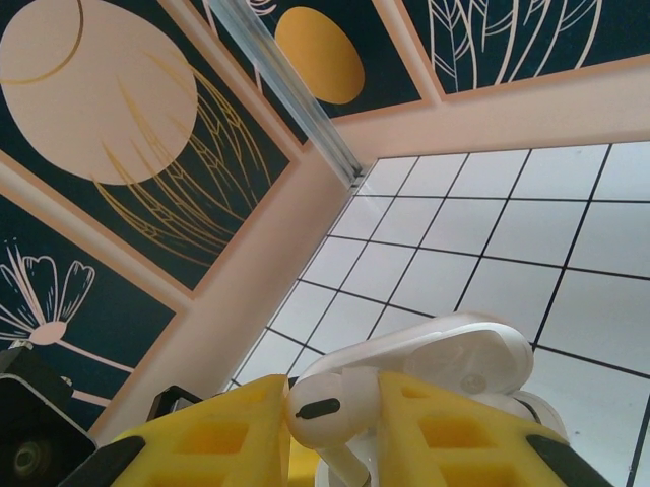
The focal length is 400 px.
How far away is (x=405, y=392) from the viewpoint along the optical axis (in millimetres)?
80

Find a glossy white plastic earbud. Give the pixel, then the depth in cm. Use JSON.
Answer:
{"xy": [323, 408], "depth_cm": 8.2}

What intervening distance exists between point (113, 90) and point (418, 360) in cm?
63.0

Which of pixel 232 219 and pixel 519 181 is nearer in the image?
pixel 519 181

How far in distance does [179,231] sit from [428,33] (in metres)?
0.474

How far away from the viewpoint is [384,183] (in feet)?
2.470

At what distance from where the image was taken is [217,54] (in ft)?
2.179

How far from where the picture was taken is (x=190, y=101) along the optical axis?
64.4cm

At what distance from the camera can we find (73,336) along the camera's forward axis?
0.564m

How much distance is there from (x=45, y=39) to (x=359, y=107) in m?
0.473

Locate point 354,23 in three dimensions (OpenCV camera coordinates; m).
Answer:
(0.044, -0.329, 0.585)

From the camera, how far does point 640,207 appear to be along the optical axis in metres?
0.440

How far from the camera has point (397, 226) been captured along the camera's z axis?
65.2 cm

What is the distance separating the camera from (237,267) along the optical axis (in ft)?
2.374

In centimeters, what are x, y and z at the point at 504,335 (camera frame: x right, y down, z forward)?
(4.0, 1.9, 8.8)

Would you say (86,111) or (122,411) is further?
(122,411)

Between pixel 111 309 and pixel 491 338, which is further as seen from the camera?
pixel 111 309

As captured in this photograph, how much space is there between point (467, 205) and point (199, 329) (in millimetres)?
480
